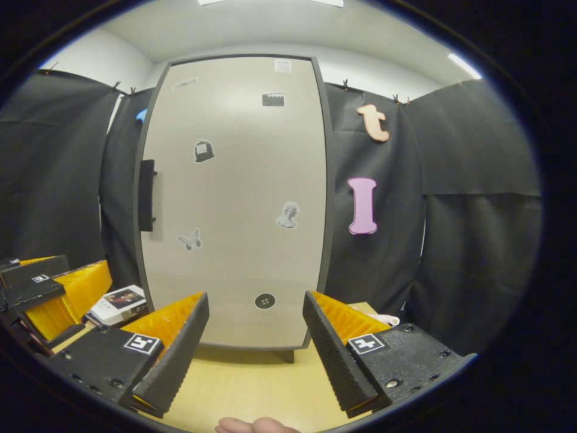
How far back is the surface at <404, 133> relative to the surface at <214, 273>, as seen by the camera (centimetres)? A rough figure will do.
Roughly 54 cm.
Give me the range from the camera to the surface at <396, 246>. Report lengths in centimetres. A rough figure will do.
Roughly 89 cm.
Say whether the surface at <392, 254> is located less than 200 cm from the camera that shot this. (Y/N)
Y.
i need the depth for the surface at <108, 225>
Report lengths in centimetres. A rough figure will do.
Roughly 70 cm.
What distance is there between the surface at <108, 225> and the surface at <410, 260> (centimetres)? A rough figure will do.
Roughly 169 cm.
Distance of the surface at <217, 179> relative to the surface at <392, 254> (centimetres)? A rough figure will do.
Roughly 93 cm.
Which one is more distant from the lens: the surface at <217, 179> or the surface at <410, 260>?
The surface at <410, 260>.
What distance separates the surface at <396, 246> from the surface at <404, 133> (centimetres)? A rough figure will do.
Roughly 71 cm.
